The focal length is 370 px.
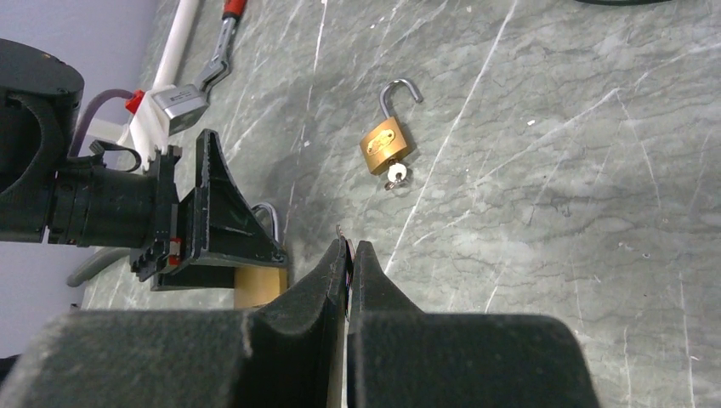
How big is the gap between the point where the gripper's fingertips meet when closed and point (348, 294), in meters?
0.054

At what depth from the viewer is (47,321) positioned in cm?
62.2

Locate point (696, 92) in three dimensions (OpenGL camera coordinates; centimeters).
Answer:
(16.3, 5.5, -18.1)

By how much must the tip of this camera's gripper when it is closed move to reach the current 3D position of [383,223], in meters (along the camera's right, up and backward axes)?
(0.018, 0.003, -0.130)

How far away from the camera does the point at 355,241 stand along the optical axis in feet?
0.957

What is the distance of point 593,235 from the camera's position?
0.639 feet

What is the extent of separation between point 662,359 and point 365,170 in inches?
8.48

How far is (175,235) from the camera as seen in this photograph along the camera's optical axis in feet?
0.861

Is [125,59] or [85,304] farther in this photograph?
[125,59]

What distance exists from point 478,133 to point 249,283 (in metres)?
0.237

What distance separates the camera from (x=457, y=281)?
0.770 ft

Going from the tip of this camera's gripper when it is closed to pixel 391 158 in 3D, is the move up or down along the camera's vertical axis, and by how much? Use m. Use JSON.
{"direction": "up", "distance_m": 0.051}

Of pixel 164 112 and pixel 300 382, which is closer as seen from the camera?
pixel 300 382

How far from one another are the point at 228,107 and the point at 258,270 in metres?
0.232

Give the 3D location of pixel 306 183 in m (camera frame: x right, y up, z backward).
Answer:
(-0.056, 0.018, -0.341)

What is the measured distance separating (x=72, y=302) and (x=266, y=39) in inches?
23.02

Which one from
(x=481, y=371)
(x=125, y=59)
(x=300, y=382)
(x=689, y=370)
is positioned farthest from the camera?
(x=125, y=59)

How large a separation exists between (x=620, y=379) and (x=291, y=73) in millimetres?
372

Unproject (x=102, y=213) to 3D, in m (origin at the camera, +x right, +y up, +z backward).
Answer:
(-0.177, -0.008, -0.244)

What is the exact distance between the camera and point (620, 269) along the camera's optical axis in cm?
18.4

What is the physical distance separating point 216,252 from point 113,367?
0.247m

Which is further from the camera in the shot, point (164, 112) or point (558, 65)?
point (164, 112)

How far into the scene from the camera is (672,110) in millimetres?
185

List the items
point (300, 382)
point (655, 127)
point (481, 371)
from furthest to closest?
1. point (655, 127)
2. point (300, 382)
3. point (481, 371)

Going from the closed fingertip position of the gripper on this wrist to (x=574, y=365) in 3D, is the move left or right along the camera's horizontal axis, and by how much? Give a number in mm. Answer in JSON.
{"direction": "right", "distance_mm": 23}

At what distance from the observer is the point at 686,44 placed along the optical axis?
188 millimetres

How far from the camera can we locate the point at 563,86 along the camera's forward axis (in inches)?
8.66
